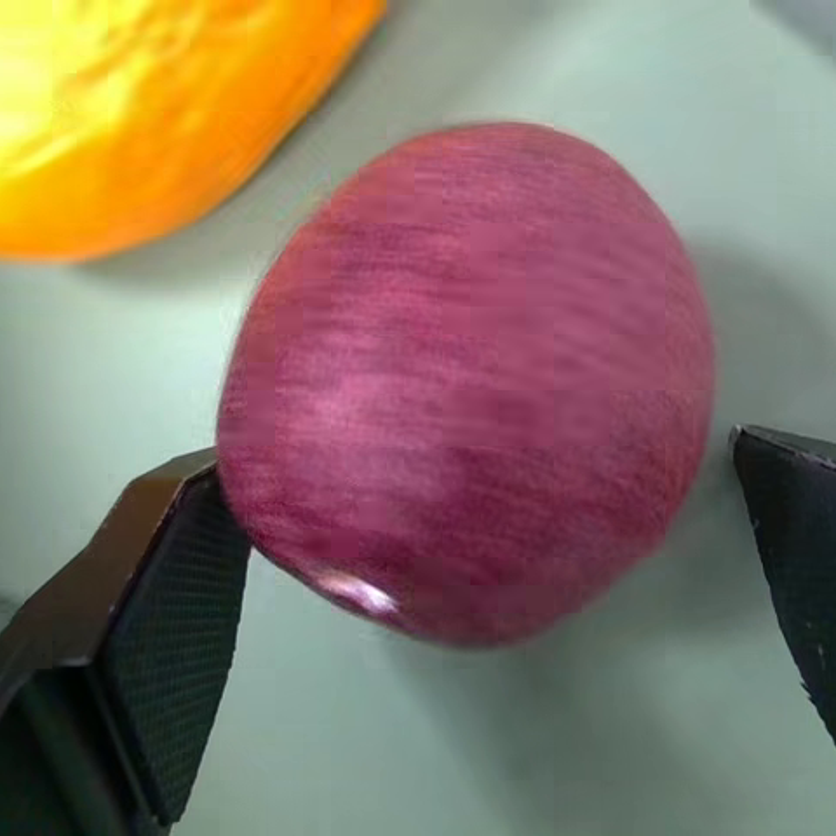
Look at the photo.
The red fruit is approximately 0.05 meters in width.
The camera is separated from the red fruit by 0.06 meters.
